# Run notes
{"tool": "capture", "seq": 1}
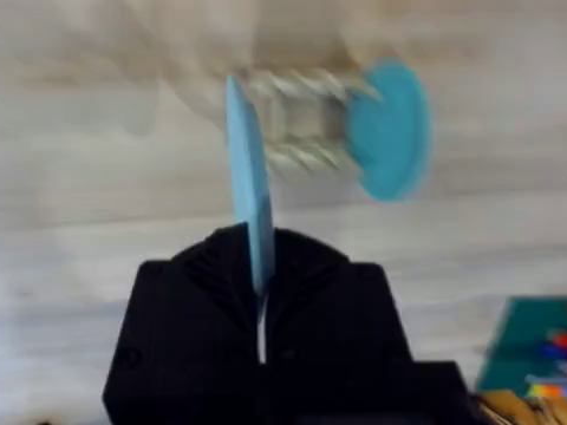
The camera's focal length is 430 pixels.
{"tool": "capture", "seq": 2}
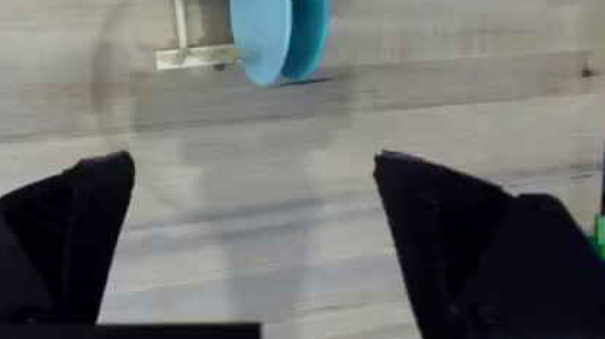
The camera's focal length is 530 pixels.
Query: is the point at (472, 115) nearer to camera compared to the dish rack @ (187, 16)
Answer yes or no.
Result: No.
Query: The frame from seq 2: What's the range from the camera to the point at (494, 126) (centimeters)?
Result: 55.7
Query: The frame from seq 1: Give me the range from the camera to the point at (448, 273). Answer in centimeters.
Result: 52.4
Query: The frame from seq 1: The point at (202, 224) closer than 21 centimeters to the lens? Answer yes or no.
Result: No.
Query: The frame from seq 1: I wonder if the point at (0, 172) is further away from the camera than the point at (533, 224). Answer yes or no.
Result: No.
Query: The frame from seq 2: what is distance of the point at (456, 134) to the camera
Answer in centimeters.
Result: 54.4
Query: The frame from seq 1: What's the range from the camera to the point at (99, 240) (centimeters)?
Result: 41.9
